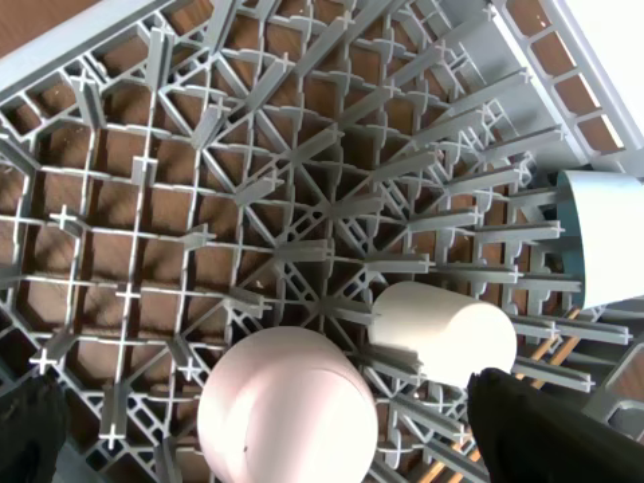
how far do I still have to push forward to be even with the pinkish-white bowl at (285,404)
116 millimeters.

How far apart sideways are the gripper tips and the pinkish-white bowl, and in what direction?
Right 15 millimeters.

